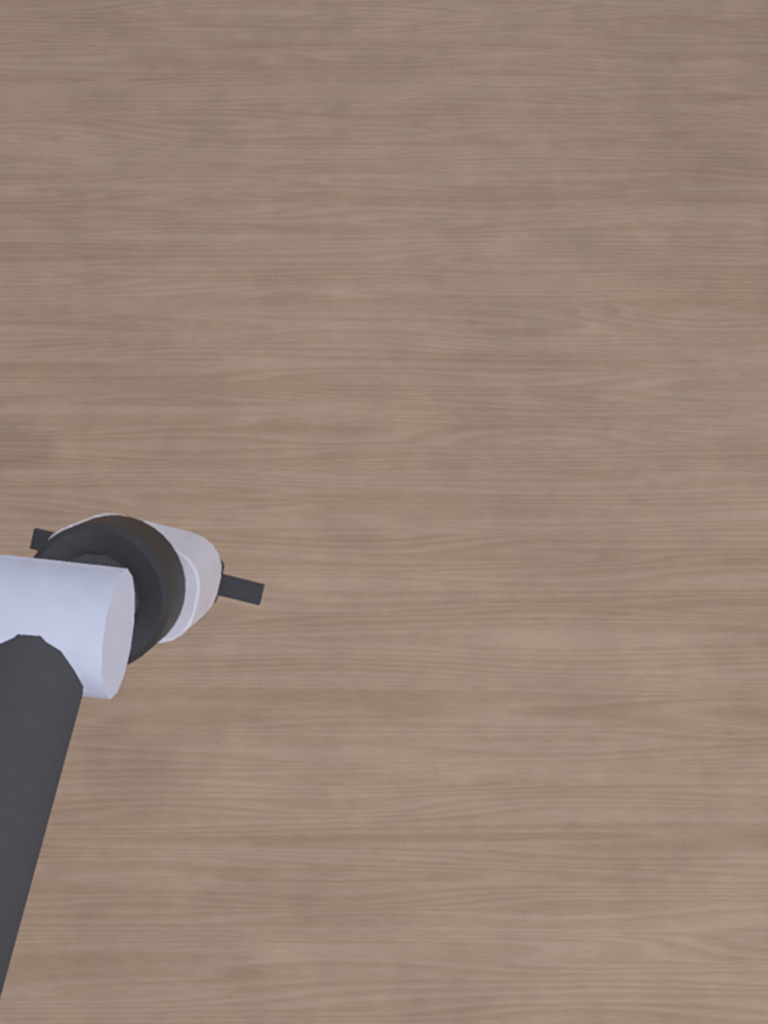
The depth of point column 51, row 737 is 55.6 cm.
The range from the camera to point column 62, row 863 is 88.9 cm.
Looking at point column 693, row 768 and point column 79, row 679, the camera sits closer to point column 79, row 679.
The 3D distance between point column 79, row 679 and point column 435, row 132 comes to 76.1 cm.
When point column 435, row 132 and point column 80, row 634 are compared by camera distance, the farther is point column 435, row 132.
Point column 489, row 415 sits 106.8 cm from the camera.
